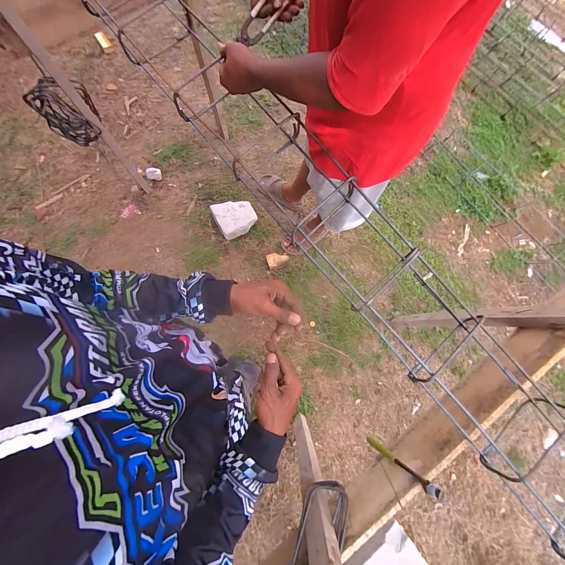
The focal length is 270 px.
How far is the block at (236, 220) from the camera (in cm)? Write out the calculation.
Edges: (216, 224), (253, 208)
Physical size: about 21.8 cm
Size in pixels = sqrt((253 - 216)^2 + (224 - 208)^2) = 40 px
Depth = focal length * physical size / size in pixels = 270 * 21.8 / 40 = 147.2 cm
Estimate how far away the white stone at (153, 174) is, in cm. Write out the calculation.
Edges: (145, 174), (161, 174)
Physical size: about 9.2 cm
Size in pixels = 161 - 145 = 16 px
Depth = focal length * physical size / size in pixels = 270 * 9.2 / 16 = 155.2 cm
